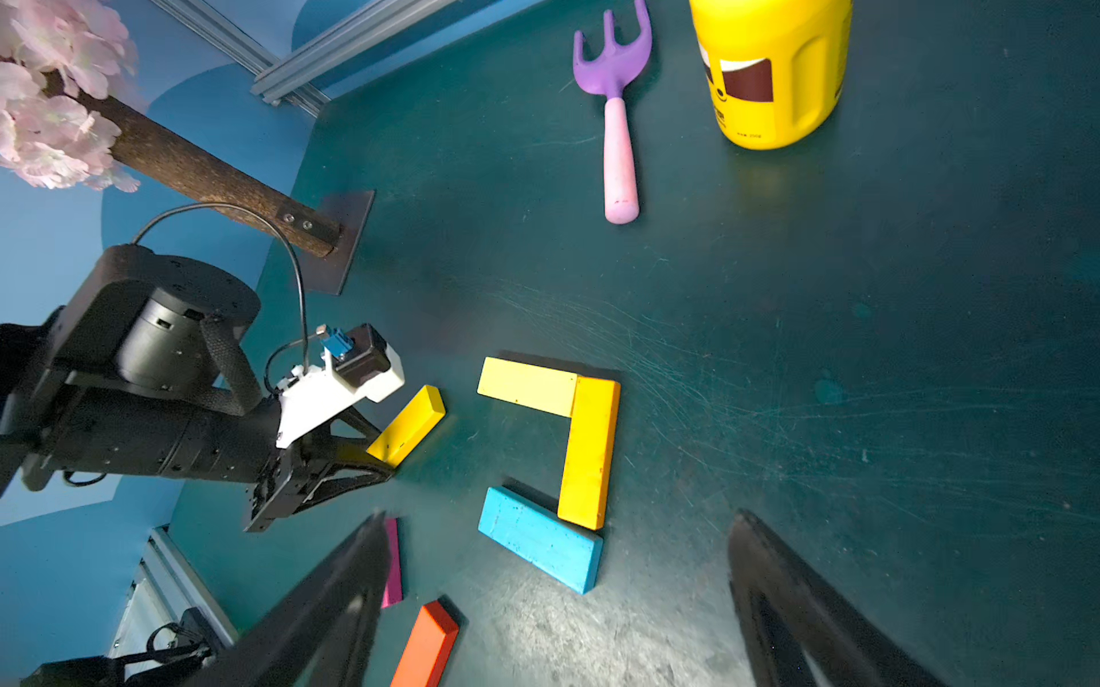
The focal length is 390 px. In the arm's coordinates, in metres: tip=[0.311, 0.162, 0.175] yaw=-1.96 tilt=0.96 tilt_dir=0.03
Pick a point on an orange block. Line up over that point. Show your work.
Orange block: pixel (433, 635)
Going straight down, the gripper lands at: (693, 520)
Offset right in the image ≈ -0.190 m
Offset up in the image ≈ -0.077 m
Image right, in the arm's axes = (cos(yaw), sin(yaw)) = (cos(-1.96), sin(-1.96)) = (-0.379, -0.925)
Image up, in the arm's axes = (-sin(yaw), cos(yaw)) = (0.925, -0.379)
Move = offset right × image right + offset up × image up = -0.190 × (-0.379, -0.925) + (-0.077) × (0.925, -0.379) = (0.001, 0.205) m
New position = tip + move = (0.311, 0.162) + (0.001, 0.205) = (0.312, 0.367) m
Length of the move = √(0.001² + 0.205²) = 0.205 m
Lined up before the move (within 0.02 m)? 0.205 ≥ 0.02, so no
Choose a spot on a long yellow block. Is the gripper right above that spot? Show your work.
Long yellow block: pixel (425, 411)
Going straight down, the gripper lands at: (693, 520)
Offset right in the image ≈ -0.220 m
Offset up in the image ≈ 0.077 m
Image right, in the arm's axes = (cos(yaw), sin(yaw)) = (cos(-1.96), sin(-1.96)) = (-0.379, -0.925)
Image up, in the arm's axes = (-sin(yaw), cos(yaw)) = (0.925, -0.379)
Move = offset right × image right + offset up × image up = -0.220 × (-0.379, -0.925) + 0.077 × (0.925, -0.379) = (0.155, 0.174) m
New position = tip + move = (0.311, 0.162) + (0.155, 0.174) = (0.466, 0.336) m
Length of the move = √(0.155² + 0.174²) = 0.233 m
Lined up (within 0.02 m)? 0.233 ≥ 0.02, so no
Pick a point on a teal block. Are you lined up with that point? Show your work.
Teal block: pixel (517, 523)
Going straight down, the gripper lands at: (693, 520)
Offset right in the image ≈ -0.116 m
Offset up in the image ≈ -0.004 m
Image right, in the arm's axes = (cos(yaw), sin(yaw)) = (cos(-1.96), sin(-1.96)) = (-0.379, -0.925)
Image up, in the arm's axes = (-sin(yaw), cos(yaw)) = (0.925, -0.379)
Move = offset right × image right + offset up × image up = -0.116 × (-0.379, -0.925) + (-0.004) × (0.925, -0.379) = (0.040, 0.109) m
New position = tip + move = (0.311, 0.162) + (0.040, 0.109) = (0.351, 0.271) m
Length of the move = √(0.040² + 0.109²) = 0.116 m
Lined up (within 0.02 m)? 0.116 ≥ 0.02, so no
